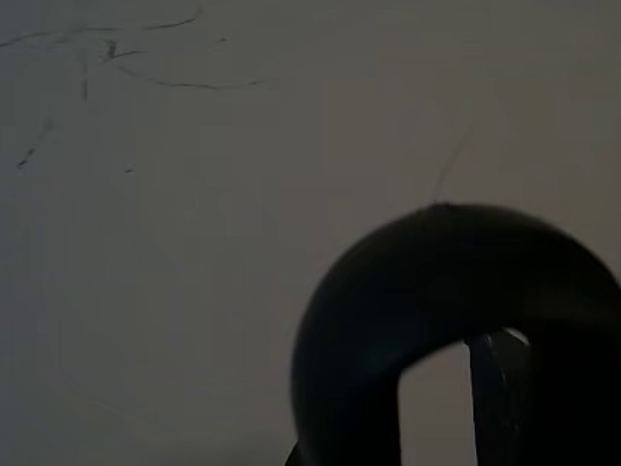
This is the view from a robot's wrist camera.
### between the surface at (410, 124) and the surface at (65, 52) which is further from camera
The surface at (410, 124)

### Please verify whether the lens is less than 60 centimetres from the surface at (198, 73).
Yes

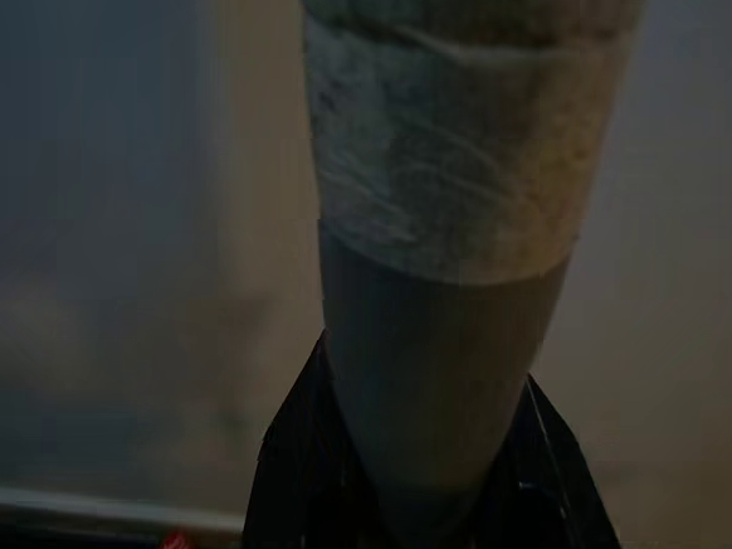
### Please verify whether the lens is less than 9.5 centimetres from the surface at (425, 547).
Yes

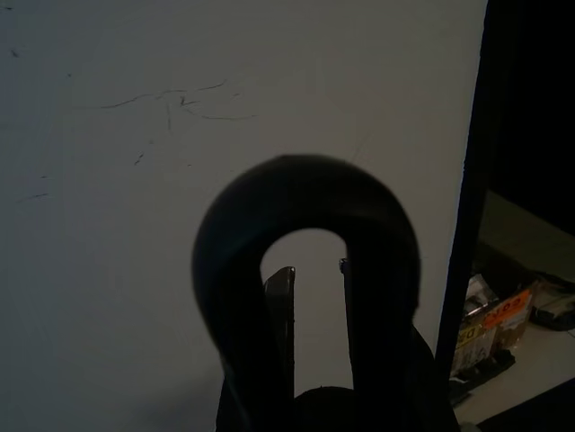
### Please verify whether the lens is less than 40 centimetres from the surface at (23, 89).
Yes

